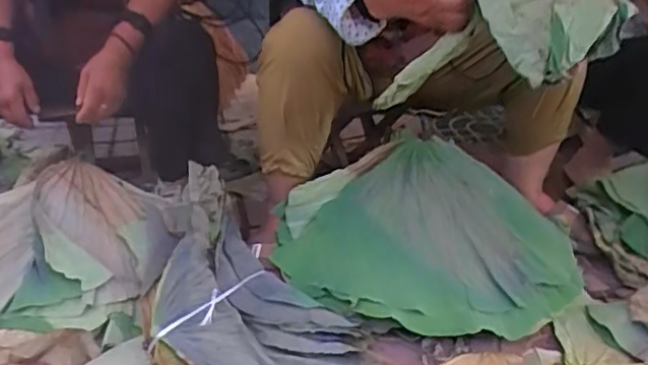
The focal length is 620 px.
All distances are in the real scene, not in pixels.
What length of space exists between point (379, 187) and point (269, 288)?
28.8 centimetres

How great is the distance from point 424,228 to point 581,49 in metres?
0.465

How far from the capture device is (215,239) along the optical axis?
1.089m

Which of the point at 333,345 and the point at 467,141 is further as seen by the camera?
the point at 467,141

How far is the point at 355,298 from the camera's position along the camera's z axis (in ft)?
3.377

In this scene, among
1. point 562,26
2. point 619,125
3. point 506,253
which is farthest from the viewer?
point 619,125

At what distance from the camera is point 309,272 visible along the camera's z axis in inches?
44.62

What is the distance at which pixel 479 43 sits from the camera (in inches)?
45.99

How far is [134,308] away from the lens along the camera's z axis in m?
1.032

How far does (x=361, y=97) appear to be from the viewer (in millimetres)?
1227

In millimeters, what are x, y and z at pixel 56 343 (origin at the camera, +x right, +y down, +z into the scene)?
(-405, 243, 932)

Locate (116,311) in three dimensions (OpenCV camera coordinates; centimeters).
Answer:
(-33.7, 21.0, 100.2)

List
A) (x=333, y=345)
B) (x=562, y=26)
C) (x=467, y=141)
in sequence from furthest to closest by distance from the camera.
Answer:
(x=467, y=141) → (x=333, y=345) → (x=562, y=26)

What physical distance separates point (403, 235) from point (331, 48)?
353 millimetres

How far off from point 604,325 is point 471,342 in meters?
0.244

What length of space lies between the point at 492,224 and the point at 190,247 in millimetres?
542

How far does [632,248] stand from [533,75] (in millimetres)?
711

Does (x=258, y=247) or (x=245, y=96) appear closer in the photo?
(x=258, y=247)

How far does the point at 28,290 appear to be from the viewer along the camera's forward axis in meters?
1.024

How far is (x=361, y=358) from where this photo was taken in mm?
940

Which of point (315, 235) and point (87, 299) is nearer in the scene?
point (87, 299)

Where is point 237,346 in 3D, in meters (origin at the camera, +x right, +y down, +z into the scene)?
(-0.134, 0.253, 0.957)

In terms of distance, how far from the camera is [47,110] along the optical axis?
1.442 m
